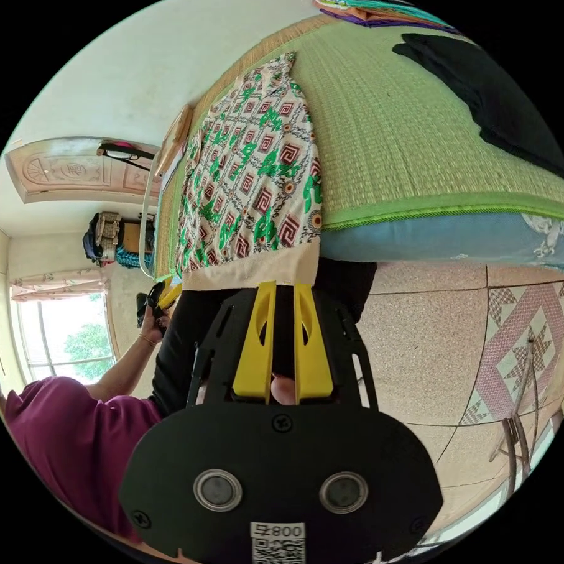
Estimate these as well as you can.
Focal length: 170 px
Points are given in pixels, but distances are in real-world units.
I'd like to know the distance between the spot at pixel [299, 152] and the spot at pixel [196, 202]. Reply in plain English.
The distance of the spot at pixel [299, 152] from the spot at pixel [196, 202] is about 0.351 meters.

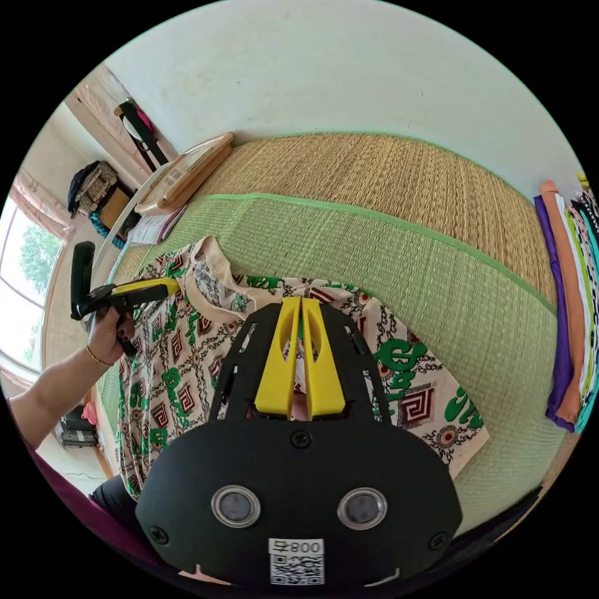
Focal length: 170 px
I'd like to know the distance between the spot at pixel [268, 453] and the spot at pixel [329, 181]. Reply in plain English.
The distance of the spot at pixel [268, 453] from the spot at pixel [329, 181] is about 0.324 meters.

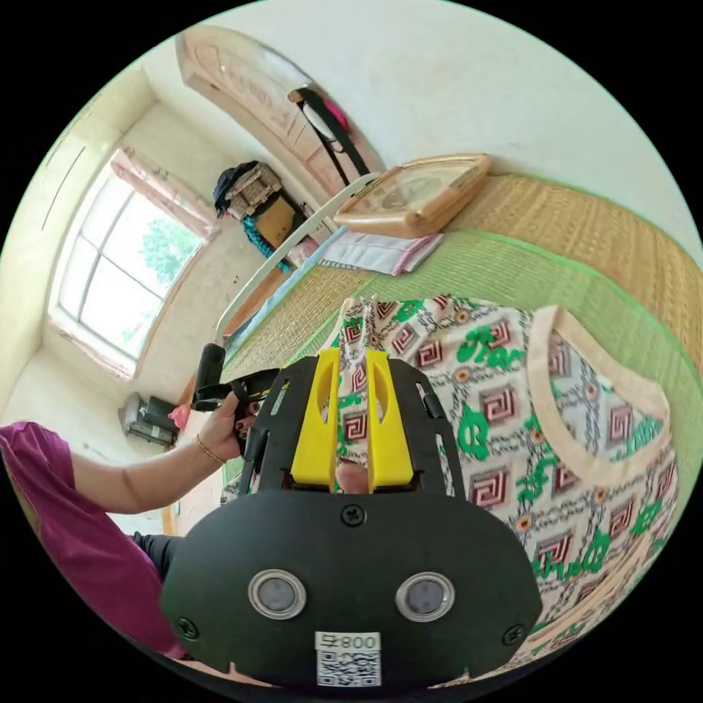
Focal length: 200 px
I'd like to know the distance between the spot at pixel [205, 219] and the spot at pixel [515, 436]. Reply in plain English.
The distance of the spot at pixel [205, 219] from the spot at pixel [515, 436] is about 3.122 meters.

